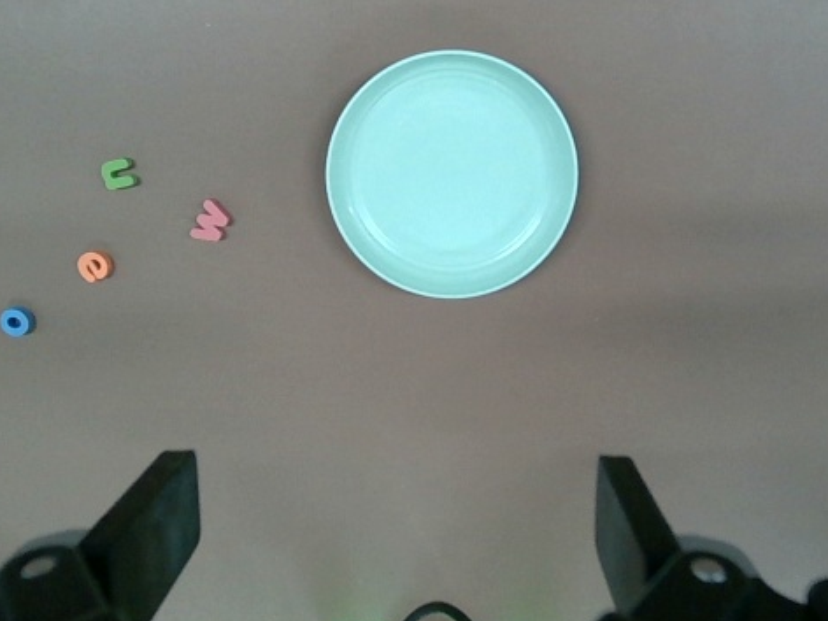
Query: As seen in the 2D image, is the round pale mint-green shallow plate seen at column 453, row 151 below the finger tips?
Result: No
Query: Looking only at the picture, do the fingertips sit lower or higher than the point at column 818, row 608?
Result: Higher
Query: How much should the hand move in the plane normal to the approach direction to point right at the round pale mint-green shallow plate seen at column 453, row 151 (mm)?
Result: Right by 19 millimeters and up by 73 millimeters
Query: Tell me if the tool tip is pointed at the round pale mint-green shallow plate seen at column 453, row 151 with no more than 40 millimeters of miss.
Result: No
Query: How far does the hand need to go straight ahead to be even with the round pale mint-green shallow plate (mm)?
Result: Roughly 400 millimeters
